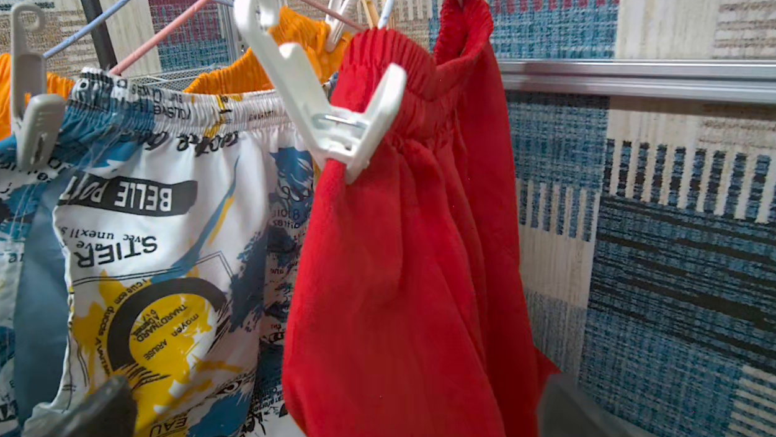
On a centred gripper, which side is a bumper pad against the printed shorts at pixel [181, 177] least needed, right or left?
Right.
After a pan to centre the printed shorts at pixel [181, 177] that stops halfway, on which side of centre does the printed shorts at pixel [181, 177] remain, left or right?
Left.
